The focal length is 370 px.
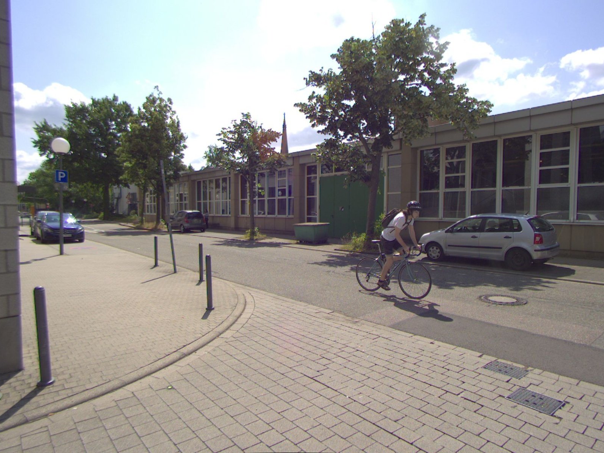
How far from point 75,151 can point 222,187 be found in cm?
3445

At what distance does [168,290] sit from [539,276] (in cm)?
843

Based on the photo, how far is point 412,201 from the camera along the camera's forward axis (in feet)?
56.3

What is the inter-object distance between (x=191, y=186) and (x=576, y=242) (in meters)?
29.4

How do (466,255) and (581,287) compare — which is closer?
(581,287)

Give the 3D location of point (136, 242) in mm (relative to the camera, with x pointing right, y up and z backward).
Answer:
(-7676, -721, -17032)

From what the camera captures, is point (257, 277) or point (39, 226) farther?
point (39, 226)

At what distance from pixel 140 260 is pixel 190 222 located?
16172mm

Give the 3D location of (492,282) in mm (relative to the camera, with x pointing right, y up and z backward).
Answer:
(4181, -1176, -8265)

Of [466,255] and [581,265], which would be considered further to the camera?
[466,255]

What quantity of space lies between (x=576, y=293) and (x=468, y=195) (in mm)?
8807

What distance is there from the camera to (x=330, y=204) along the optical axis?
21.2 m

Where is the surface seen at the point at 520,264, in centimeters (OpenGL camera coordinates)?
(585, -98, -1013)

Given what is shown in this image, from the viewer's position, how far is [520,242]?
1005 cm

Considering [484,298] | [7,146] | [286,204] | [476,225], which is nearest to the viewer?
[7,146]

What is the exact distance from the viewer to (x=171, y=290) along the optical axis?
693 centimetres

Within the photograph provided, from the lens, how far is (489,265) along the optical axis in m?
10.7

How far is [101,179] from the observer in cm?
5408

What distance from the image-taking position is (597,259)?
11.1m

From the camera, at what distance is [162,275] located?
28.0ft

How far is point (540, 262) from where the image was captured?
1070cm

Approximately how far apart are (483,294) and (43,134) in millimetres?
59652

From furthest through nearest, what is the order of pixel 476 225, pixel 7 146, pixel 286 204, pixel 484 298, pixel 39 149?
pixel 39 149, pixel 286 204, pixel 476 225, pixel 484 298, pixel 7 146
